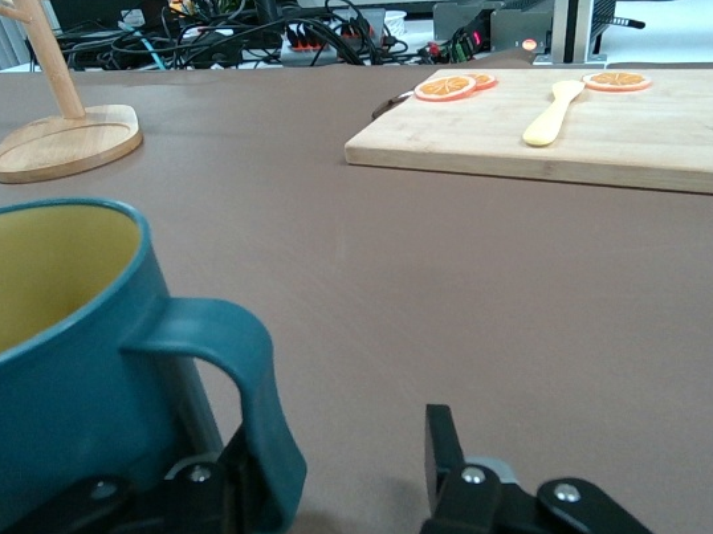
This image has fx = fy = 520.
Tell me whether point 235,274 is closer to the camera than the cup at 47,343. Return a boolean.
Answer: False
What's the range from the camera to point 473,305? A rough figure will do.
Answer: 24 cm
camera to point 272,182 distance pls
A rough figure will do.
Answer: 39 cm
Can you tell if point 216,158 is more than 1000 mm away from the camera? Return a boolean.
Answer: False
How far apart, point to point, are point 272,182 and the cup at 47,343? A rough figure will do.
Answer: 31 cm
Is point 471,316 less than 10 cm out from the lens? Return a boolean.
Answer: False
